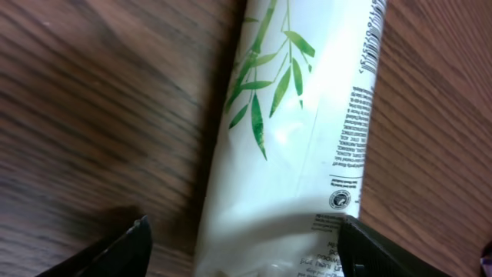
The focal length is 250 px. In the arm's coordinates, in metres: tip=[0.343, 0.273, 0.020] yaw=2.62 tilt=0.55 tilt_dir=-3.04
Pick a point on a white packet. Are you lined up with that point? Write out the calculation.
White packet: at (286, 180)
Going straight down, the gripper lands at: (243, 228)
Gap right in the picture ≈ 0.011 m
Gap up in the picture ≈ 0.021 m
Picture right, in the arm's axes = (cos(yaw), sin(yaw)) = (cos(2.62), sin(2.62)) = (-0.867, 0.498)
Picture up, in the arm's axes = (-sin(yaw), cos(yaw)) = (-0.498, -0.867)
Move = gap right · picture right + gap up · picture up = 0.011 · (-0.867, 0.498) + 0.021 · (-0.498, -0.867) = (-0.020, -0.013) m
New position = tip + move = (0.343, 0.273) + (-0.020, -0.013) = (0.323, 0.260) m
Length of the move = √((-0.020)² + (-0.013)²) = 0.024 m
Lined up (within 0.02 m)? 0.024 ≥ 0.02, so no
